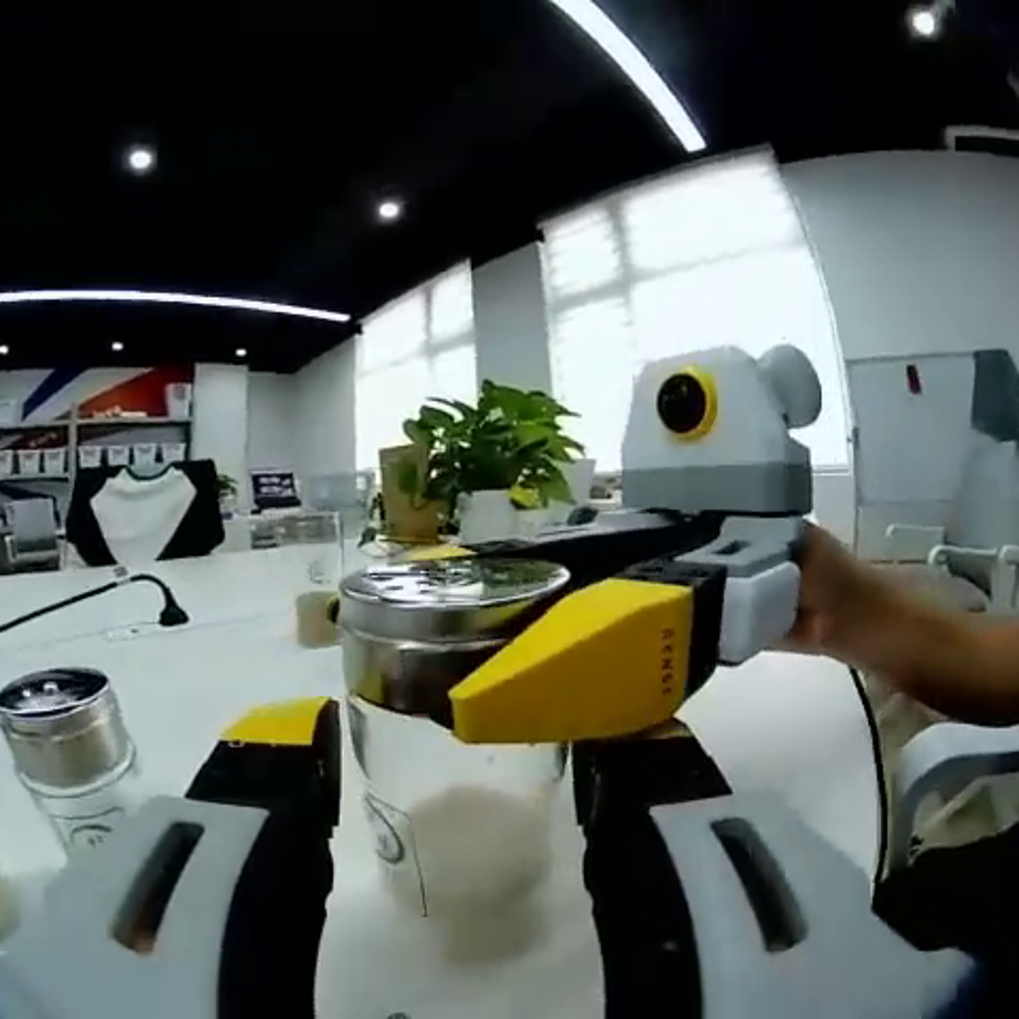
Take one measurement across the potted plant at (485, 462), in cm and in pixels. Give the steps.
True span ≈ 34.9 cm
Edges: (418, 448), (566, 479)
Span in the image = √((566 - 418)² + (479 - 448)²) = 151 px
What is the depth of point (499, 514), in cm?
88.9
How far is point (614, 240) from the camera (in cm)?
226.6
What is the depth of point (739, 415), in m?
0.13
